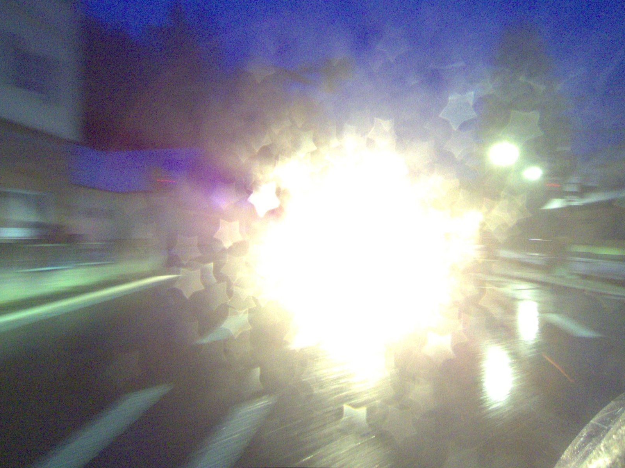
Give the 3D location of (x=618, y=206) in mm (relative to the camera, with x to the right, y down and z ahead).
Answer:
(20171, -1789, 26766)

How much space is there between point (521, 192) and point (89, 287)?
5002 centimetres

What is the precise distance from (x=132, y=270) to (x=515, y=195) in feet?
163

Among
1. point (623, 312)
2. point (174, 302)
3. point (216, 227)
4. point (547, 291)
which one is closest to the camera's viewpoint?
point (623, 312)

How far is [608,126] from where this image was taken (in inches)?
639

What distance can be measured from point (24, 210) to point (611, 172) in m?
33.4

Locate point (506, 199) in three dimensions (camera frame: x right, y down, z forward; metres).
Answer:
(23.92, -4.20, 49.42)

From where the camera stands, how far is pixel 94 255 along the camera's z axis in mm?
8697

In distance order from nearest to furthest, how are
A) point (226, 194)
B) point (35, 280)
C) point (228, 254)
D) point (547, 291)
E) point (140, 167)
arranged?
point (35, 280) → point (547, 291) → point (228, 254) → point (140, 167) → point (226, 194)

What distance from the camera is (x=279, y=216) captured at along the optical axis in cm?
5193

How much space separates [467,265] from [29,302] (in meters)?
13.6

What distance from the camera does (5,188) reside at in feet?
31.8

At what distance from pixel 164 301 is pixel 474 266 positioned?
61.6 ft

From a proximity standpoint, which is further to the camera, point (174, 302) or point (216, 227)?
point (216, 227)

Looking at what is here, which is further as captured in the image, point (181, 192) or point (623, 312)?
point (181, 192)

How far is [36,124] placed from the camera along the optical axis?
33.8 feet

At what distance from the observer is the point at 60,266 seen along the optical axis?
25.8 ft

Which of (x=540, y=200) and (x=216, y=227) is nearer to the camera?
(x=216, y=227)

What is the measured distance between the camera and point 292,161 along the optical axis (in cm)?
4747

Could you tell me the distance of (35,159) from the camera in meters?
10.4

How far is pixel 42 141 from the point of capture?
34.9 feet

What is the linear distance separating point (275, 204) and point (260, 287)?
134 ft

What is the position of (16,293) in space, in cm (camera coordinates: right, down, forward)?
(-527, 102, 663)
